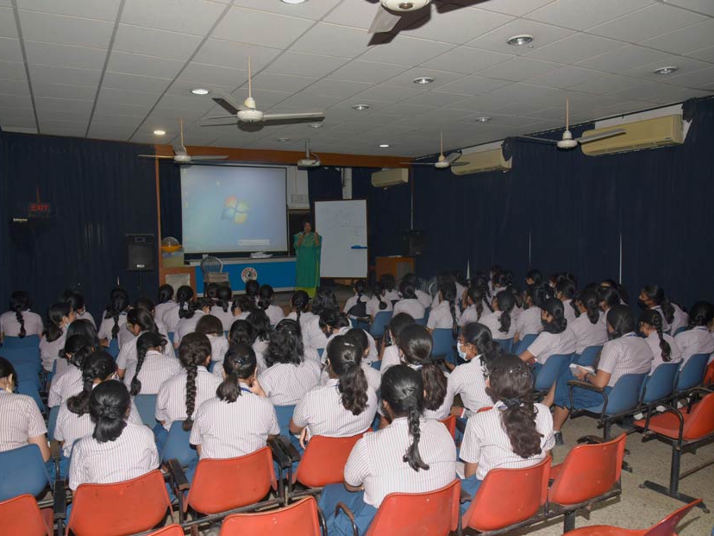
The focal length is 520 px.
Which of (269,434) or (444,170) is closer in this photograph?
(269,434)

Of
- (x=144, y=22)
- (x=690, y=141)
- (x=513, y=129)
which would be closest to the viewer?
(x=144, y=22)

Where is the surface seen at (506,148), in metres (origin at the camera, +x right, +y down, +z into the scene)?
(2.59, -2.08, 8.95)

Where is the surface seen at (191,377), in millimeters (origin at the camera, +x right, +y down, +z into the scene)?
(-1013, 672, 3161)

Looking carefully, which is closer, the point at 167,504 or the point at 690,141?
the point at 167,504

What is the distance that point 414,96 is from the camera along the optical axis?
19.2 ft

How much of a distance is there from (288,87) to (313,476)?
402cm

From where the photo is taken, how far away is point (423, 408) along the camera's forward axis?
7.67 feet

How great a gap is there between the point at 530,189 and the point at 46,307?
846cm

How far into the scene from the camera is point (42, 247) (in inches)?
340

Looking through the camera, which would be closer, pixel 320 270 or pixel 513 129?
pixel 513 129

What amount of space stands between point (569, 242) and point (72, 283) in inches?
329

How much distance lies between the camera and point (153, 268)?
30.1 feet

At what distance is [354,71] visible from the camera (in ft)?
16.0

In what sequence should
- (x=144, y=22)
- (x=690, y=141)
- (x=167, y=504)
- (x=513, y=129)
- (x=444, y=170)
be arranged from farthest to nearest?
1. (x=444, y=170)
2. (x=513, y=129)
3. (x=690, y=141)
4. (x=144, y=22)
5. (x=167, y=504)

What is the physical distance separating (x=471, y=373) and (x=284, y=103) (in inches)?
159

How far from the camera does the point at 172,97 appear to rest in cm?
574

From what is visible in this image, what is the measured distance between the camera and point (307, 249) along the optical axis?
11434 mm

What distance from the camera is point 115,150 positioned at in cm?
900

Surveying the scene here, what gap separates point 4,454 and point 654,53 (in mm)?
5427

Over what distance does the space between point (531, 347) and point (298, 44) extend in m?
3.18

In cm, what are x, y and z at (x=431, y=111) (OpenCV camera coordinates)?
(97, -203, 670)

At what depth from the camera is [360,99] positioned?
19.6 feet
